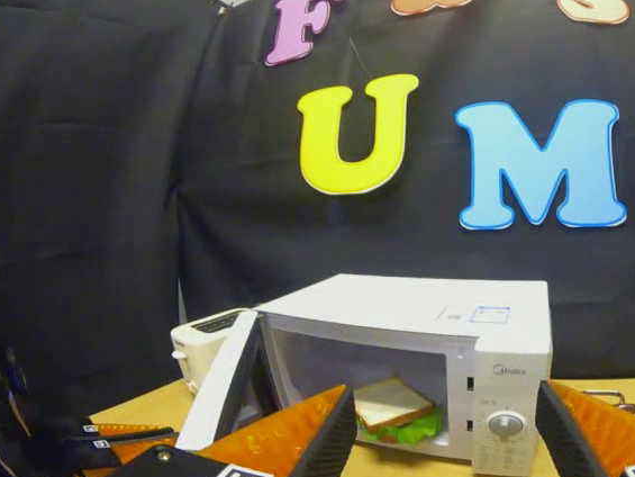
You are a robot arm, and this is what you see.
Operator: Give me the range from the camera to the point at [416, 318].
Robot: 16.5 in
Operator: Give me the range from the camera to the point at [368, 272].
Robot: 31.9 in
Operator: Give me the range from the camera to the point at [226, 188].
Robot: 41.0 in
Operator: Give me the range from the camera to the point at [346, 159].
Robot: 32.6 in
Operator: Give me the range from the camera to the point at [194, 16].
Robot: 41.3 in
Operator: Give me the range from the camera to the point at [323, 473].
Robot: 3.9 in
